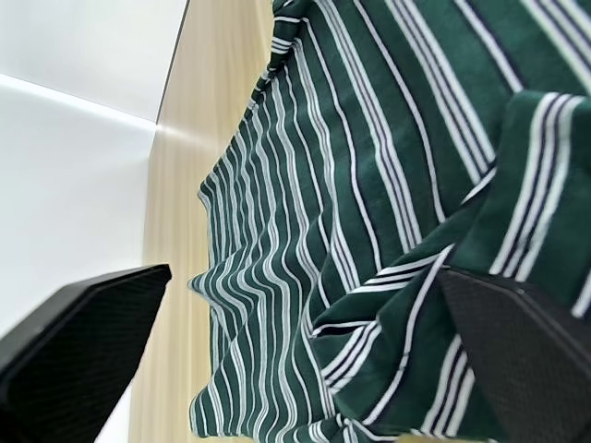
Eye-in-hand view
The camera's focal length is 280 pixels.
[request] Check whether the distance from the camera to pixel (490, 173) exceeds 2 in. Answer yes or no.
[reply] yes
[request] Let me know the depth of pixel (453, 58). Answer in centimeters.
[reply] 11.5 cm
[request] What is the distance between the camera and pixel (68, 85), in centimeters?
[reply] 69.6 cm
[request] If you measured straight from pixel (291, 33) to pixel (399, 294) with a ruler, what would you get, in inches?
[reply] 8.3 in
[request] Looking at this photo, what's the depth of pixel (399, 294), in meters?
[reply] 0.108 m
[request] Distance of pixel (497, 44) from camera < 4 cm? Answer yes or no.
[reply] no
